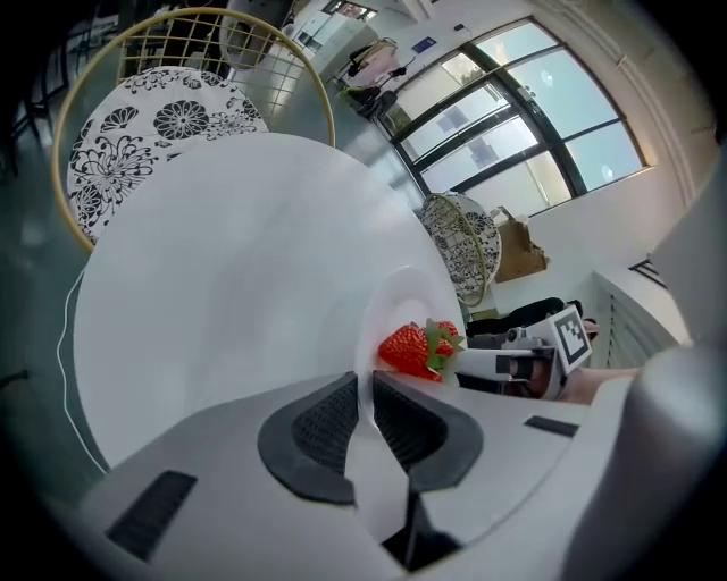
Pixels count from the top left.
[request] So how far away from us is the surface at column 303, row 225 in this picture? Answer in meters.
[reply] About 0.139 meters.
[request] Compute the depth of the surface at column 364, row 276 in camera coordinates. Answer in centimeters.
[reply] About 17.5 centimeters.
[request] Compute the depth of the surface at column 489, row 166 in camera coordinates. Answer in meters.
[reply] About 2.201 meters.
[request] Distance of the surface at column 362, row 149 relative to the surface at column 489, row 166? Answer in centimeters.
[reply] About 218.0 centimeters.
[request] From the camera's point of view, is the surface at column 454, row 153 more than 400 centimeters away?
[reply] No.
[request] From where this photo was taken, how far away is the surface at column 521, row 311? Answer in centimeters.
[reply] About 183.9 centimeters.
